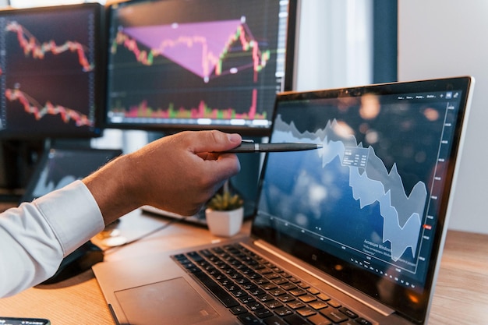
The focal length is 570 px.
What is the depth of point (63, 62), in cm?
117.7
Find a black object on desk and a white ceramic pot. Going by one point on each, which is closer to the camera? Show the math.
Black object on desk: pixel (77, 263), depth ≈ 78.5 cm
White ceramic pot: pixel (224, 221), depth ≈ 92.2 cm
Comparison: 78.5 < 92.2
Closer: black object on desk
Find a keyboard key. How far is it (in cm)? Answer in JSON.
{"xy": [217, 290], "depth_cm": 68.4}
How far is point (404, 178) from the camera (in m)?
0.647
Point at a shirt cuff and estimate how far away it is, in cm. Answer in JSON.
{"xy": [72, 215], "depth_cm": 67.7}
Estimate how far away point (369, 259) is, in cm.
66.6
